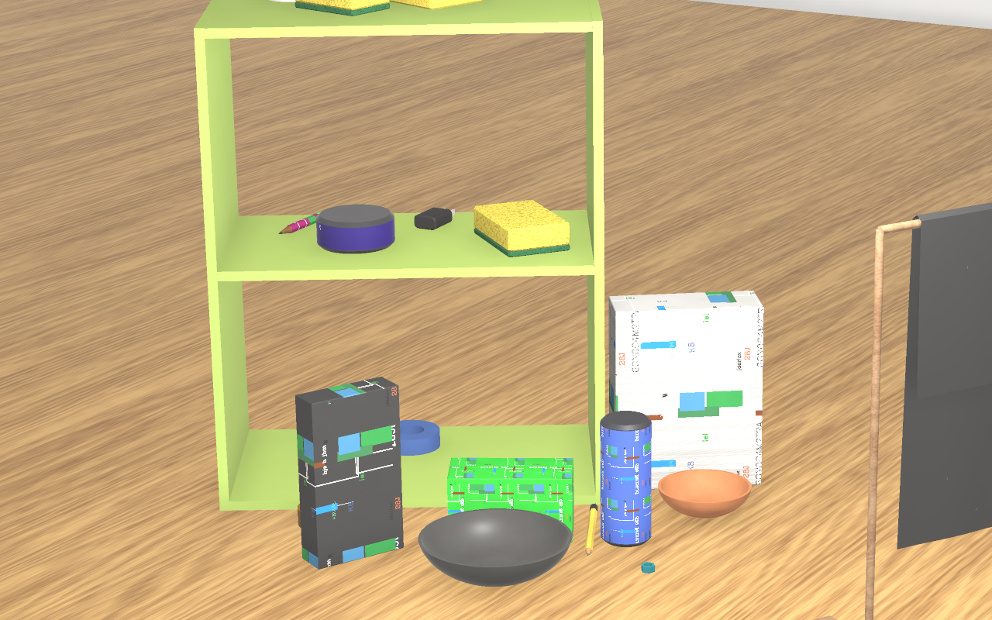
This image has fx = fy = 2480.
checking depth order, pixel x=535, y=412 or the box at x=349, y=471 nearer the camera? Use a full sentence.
Out of pixel x=535, y=412 and the box at x=349, y=471, closest to the camera is the box at x=349, y=471.

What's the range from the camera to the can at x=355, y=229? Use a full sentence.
In camera coordinates, the can at x=355, y=229 has a depth of 266 cm.

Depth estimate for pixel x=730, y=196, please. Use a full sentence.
Measured from the camera, pixel x=730, y=196 is 394 cm away.

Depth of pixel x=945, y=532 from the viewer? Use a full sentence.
From the lens, pixel x=945, y=532 is about 233 cm away.

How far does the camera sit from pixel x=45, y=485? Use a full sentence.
From the lens, pixel x=45, y=485 is about 277 cm away.

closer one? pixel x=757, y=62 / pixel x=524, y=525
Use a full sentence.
From the camera's viewpoint, the closer of pixel x=757, y=62 and pixel x=524, y=525 is pixel x=524, y=525.

